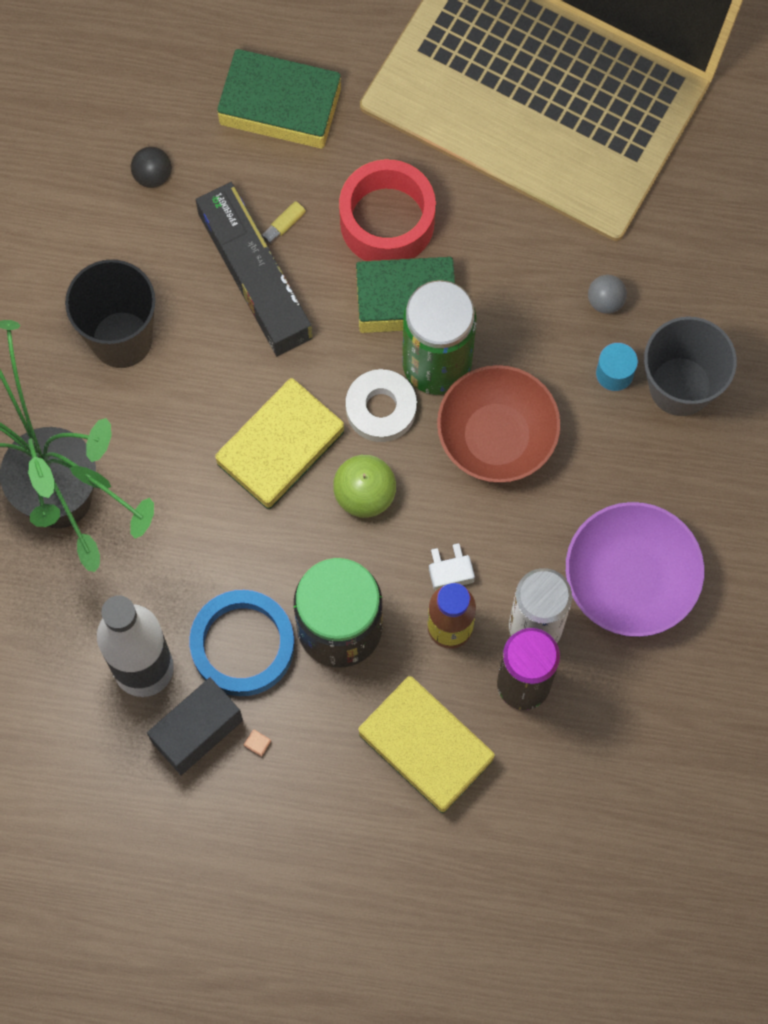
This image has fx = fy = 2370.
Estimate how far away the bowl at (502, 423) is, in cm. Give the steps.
True size: about 12.2 cm
Edge pixels: (437, 423), (559, 423)
Size in pixels = 559 - 437 = 122 px
Depth = focal length * true size / size in pixels = 2370 * 12.2 / 122 = 237.0 cm
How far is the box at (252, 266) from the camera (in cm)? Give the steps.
True size: about 18.4 cm
Edge pixels: (211, 191), (296, 346)
Size in pixels = sqrt((296 - 211)^2 + (346 - 191)^2) = 177 px
Depth = focal length * true size / size in pixels = 2370 * 18.4 / 177 = 246.4 cm
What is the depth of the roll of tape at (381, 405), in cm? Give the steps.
True size: about 7.5 cm
Edge pixels: (381, 370), (381, 441)
Size in pixels = 441 - 370 = 71 px
Depth = focal length * true size / size in pixels = 2370 * 7.5 / 71 = 250.4 cm
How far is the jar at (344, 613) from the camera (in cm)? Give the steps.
True size: about 8.4 cm
Edge pixels: (294, 613), (382, 613)
Size in pixels = 382 - 294 = 88 px
Depth = focal length * true size / size in pixels = 2370 * 8.4 / 88 = 226.2 cm
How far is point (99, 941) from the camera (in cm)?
226.2
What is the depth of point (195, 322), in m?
2.437
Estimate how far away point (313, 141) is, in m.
2.477
